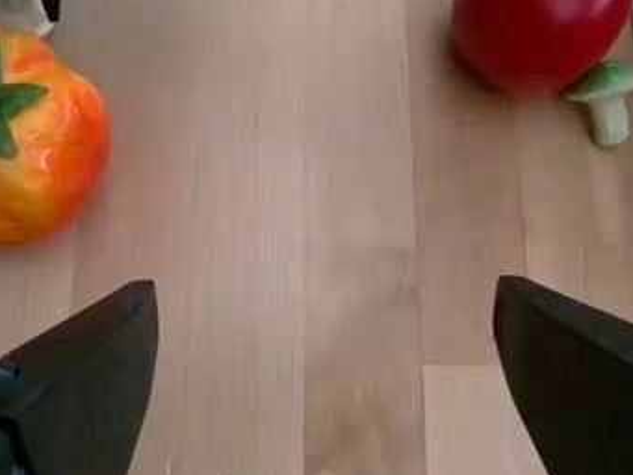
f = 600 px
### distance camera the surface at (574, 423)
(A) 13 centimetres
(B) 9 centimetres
B

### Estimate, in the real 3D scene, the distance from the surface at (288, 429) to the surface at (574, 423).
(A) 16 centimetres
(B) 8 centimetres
A

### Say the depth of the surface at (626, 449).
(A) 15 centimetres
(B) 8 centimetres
B

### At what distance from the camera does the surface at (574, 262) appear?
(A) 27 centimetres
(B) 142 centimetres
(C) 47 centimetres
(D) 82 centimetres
A

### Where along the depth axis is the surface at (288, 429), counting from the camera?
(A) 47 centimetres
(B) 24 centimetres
B

